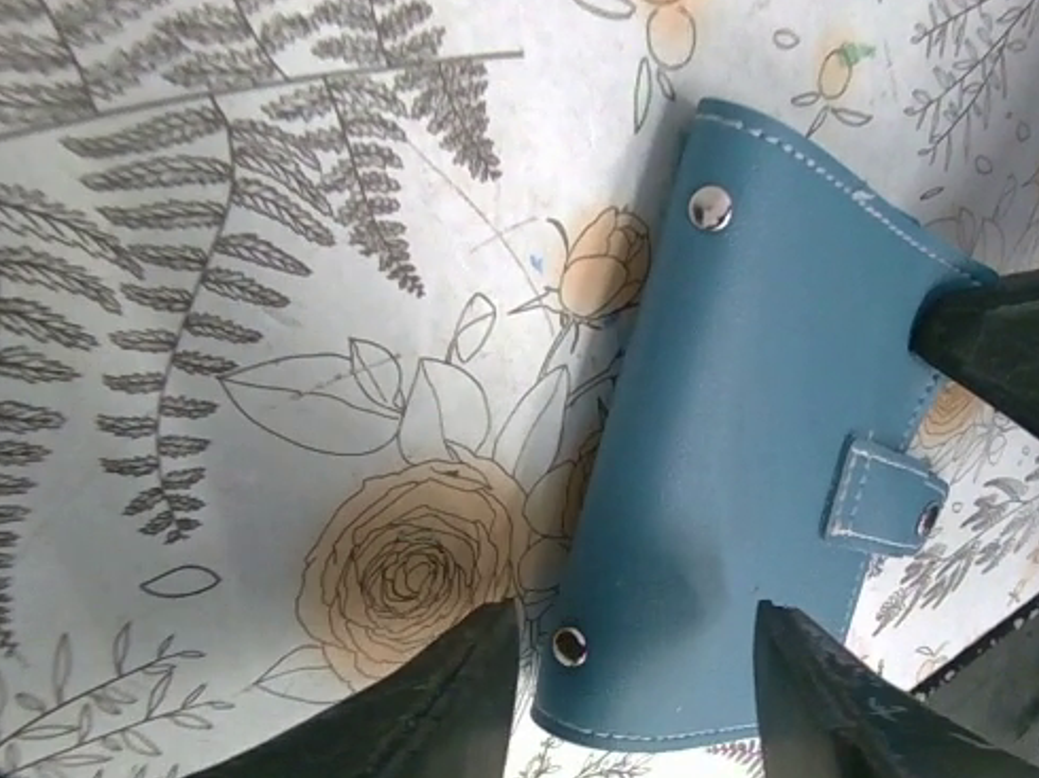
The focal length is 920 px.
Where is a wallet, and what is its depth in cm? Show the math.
Position in the image: (758, 486)
Opposite edges: (686, 747), (857, 179)
Span in the image = √((857 − 686)² + (747 − 179)²) = 593 px
Real span ≈ 10.5 cm
Distance = focal length × real span / span in the image = 920 × 10.5 / 593 = 16.3 cm
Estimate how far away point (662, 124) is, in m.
0.141
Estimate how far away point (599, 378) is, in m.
0.153
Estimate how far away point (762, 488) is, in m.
0.162
